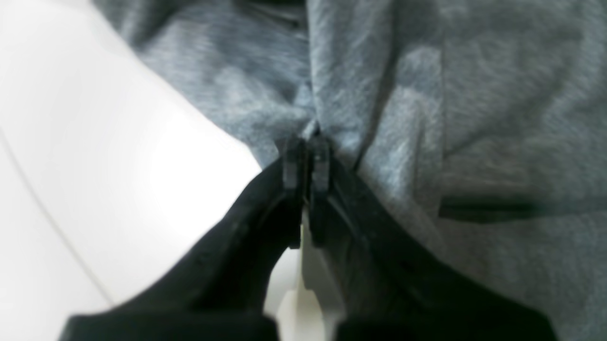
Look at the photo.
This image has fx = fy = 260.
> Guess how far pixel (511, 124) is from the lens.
around 4.7 inches
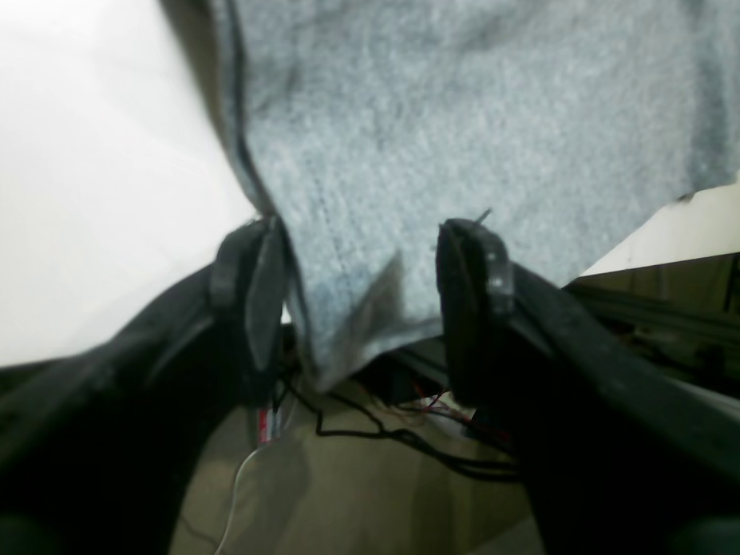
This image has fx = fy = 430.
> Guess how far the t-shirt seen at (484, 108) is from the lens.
around 6.1 inches
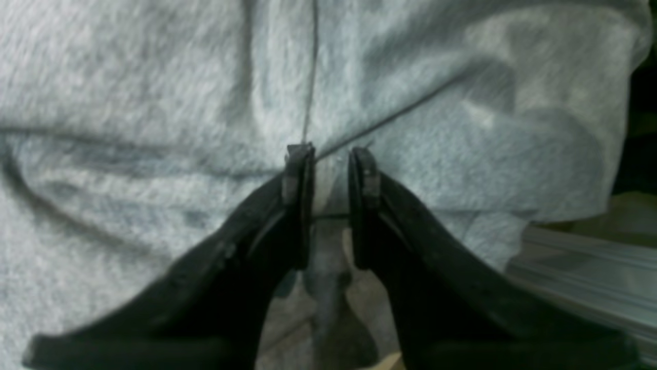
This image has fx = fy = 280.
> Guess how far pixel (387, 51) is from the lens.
around 4.6 inches
